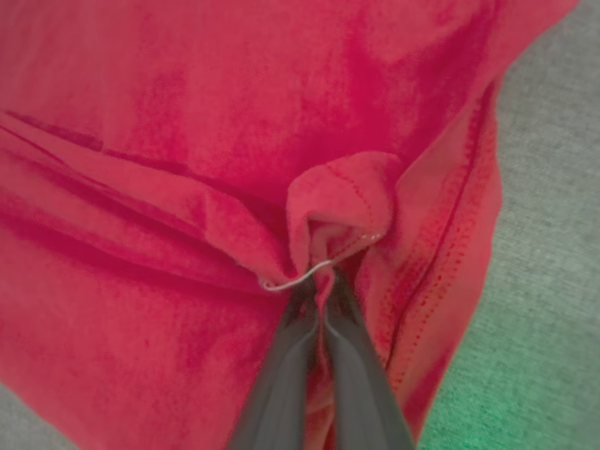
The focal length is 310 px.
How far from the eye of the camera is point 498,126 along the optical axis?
0.092 metres

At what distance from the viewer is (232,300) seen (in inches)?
4.02

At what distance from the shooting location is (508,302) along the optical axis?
0.086 meters

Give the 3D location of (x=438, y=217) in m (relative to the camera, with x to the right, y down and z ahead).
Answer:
(0.040, -0.002, 0.086)

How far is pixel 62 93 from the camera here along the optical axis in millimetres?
127

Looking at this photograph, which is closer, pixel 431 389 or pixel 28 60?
pixel 431 389

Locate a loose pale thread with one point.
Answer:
(295,282)

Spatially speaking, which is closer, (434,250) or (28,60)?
(434,250)

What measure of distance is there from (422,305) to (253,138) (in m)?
0.075

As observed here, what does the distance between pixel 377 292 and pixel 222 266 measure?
0.050 m

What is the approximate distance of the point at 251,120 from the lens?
4.17 inches

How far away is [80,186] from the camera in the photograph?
0.118 metres

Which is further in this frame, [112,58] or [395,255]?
[112,58]

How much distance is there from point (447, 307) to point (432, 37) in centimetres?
8.2

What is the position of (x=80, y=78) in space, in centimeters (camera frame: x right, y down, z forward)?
(-8.9, -5.9, 12.5)

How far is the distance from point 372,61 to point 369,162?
0.035m

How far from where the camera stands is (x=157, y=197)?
10.6 cm

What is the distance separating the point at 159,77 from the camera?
0.115m
